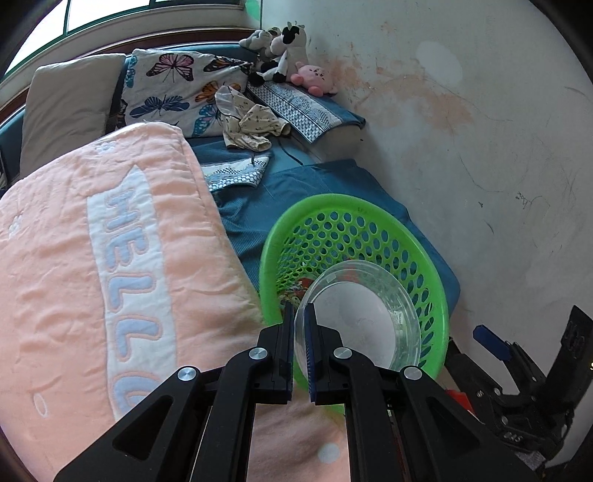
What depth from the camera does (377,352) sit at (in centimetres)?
14.0

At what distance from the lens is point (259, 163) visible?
2.398 ft

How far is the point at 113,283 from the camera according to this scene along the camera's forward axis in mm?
170

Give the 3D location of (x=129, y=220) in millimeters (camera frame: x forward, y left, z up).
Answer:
(209, 191, 37)

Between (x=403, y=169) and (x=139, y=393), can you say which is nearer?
(x=139, y=393)

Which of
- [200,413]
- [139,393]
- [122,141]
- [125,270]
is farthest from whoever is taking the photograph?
[122,141]

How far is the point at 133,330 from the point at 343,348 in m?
0.182

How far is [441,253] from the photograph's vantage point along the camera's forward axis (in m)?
0.770

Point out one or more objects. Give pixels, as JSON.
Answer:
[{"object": "clear plastic container", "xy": [363, 319]}]

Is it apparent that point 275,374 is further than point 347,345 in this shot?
No

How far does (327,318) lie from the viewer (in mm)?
143

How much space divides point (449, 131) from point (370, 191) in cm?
39.6

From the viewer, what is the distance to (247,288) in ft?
0.688

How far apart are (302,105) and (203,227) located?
81.2 centimetres

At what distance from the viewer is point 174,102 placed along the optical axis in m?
0.691

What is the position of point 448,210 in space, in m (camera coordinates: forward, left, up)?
(0.694, -0.561, 0.153)

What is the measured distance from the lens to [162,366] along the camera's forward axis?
0.494 feet

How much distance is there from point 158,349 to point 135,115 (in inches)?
37.80
